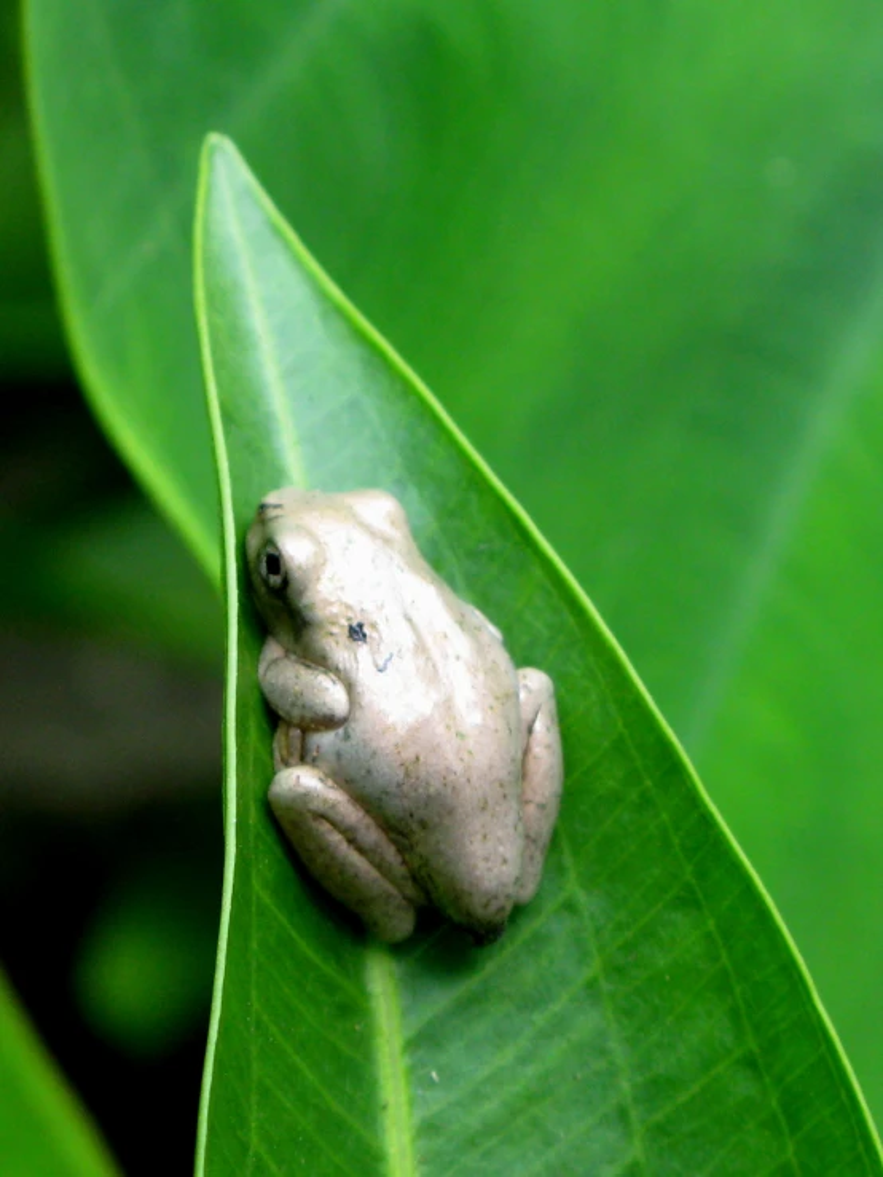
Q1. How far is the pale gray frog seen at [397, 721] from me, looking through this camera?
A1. 0.112m.

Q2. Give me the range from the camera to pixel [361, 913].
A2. 0.107m.

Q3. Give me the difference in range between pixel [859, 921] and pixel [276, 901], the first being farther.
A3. 0.038m.

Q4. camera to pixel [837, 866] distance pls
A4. 0.139m.

